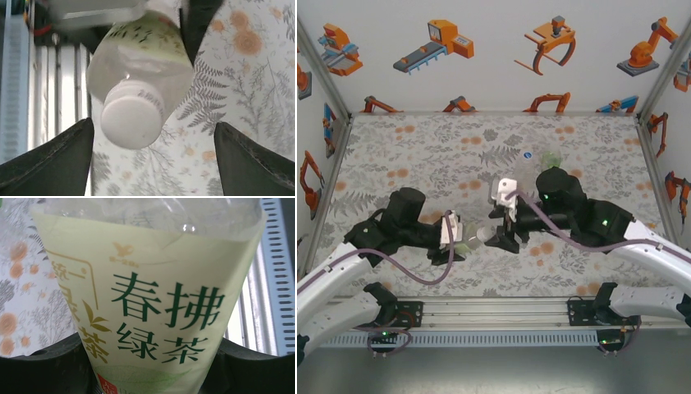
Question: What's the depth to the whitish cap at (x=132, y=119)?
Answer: 13.9 centimetres or so.

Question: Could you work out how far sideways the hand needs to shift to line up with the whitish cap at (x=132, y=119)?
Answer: Around 1.0 centimetres to the left.

